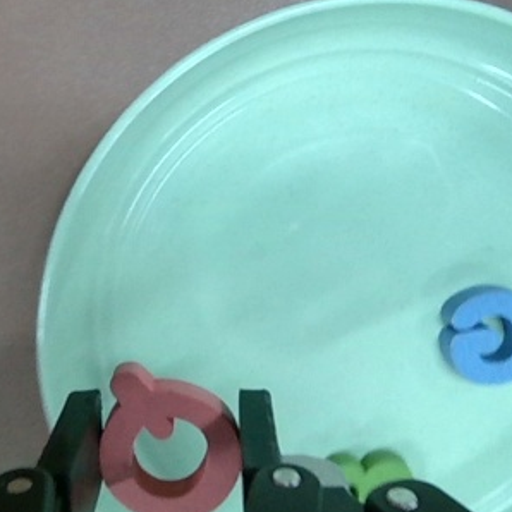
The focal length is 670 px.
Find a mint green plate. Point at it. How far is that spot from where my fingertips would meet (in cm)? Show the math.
Where the fingertips would meet: at (168, 425), depth ~ 16.4 cm
Mint green plate: at (358, 158), depth ~ 20.7 cm
Forward = object depth - fingertip depth = 20.7 - 16.4 = 4.3 cm
Right of the fingertips ~ 5.6 cm
Down from the fingertips ~ -6.7 cm
Distance = sqrt(forward**2 + right**2 + down**2) = sqrt(4.3**2 + 5.6**2 + (-6.7)**2) = 9.7 cm
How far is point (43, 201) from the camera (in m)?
0.21
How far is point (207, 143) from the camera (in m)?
0.20
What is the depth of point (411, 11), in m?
0.19
